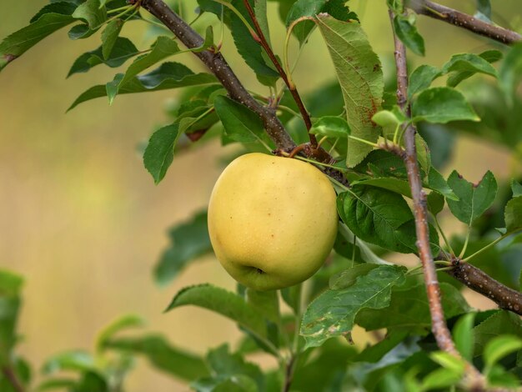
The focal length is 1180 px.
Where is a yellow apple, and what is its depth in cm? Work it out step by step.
Location: (272, 221)
Endpoints: (270, 156), (273, 288)
Apparent size = √((273 - 270)² + (288 - 156)²) = 132 px
Physical size ≈ 7.7 cm
Distance from the camera = focal length × physical size / apparent size = 1180 × 7.7 / 132 = 68.8 cm
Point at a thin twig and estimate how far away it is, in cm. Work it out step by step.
Location: (422, 220)
Endpoints: (392, 13), (472, 387)
Apparent size = √((472 - 392)² + (387 - 13)²) = 382 px
Physical size ≈ 19.4 cm
Distance from the camera = focal length × physical size / apparent size = 1180 × 19.4 / 382 = 59.9 cm
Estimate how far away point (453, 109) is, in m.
0.609
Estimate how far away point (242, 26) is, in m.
0.739
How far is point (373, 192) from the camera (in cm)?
69.2
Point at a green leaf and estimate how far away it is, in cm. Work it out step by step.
Location: (354, 81)
Endpoints: (344, 22), (368, 153)
Apparent size = √((368 - 344)² + (153 - 22)²) = 133 px
Physical size ≈ 7.6 cm
Distance from the camera = focal length × physical size / apparent size = 1180 × 7.6 / 133 = 67.4 cm
